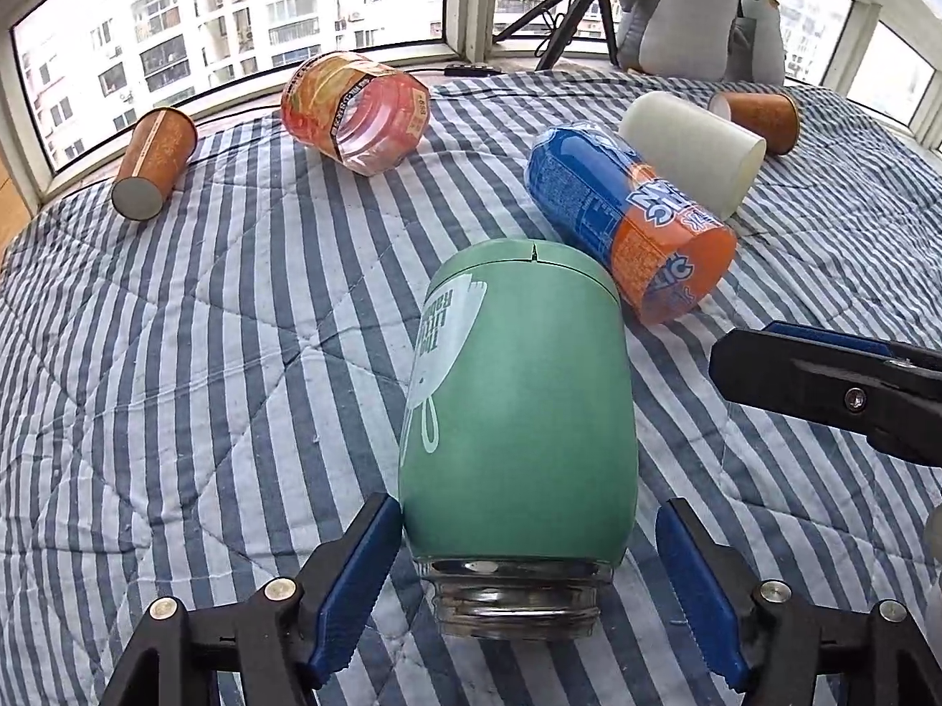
In this photo, which way should my eyes move to go from the green insulated cup at x=518, y=437 to the brown paper cup at x=765, y=114, left or right?
Answer: Right.
After img = np.flipud(img), which side of the brown paper cup at x=765, y=114 is the green insulated cup at x=518, y=437 on, right or left?
Answer: Left.
